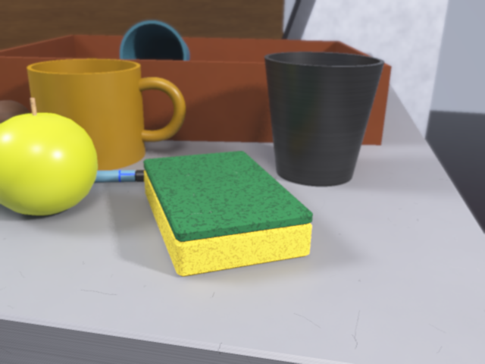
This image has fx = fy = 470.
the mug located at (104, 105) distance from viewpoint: 35.6 centimeters
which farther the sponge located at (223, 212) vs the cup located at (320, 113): the cup
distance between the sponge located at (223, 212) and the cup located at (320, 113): 11.9 centimeters
